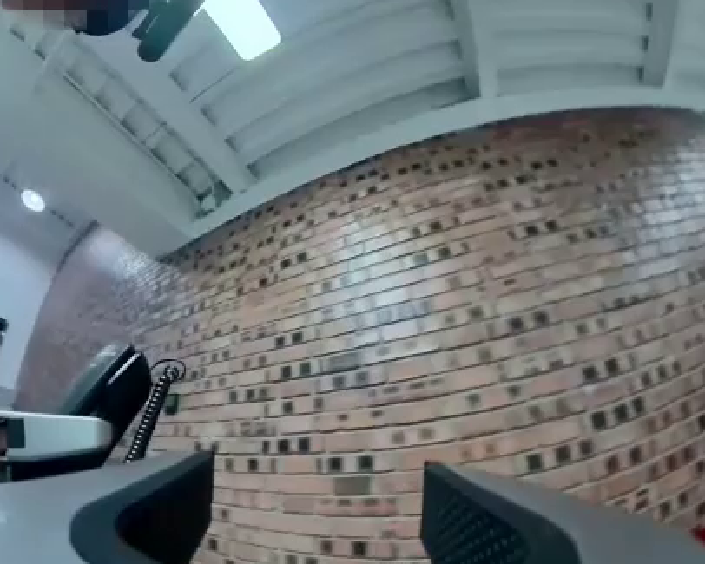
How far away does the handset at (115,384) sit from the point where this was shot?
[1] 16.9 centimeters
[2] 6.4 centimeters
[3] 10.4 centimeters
[1]

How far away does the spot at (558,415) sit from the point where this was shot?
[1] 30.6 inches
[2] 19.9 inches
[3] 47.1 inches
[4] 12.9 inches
[2]

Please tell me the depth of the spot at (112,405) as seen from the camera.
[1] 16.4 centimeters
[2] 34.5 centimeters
[1]

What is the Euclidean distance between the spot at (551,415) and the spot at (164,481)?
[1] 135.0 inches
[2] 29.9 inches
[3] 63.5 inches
[2]

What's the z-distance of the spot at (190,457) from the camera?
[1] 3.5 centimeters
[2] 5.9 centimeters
[2]

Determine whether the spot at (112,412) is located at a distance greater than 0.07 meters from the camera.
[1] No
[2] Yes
[2]

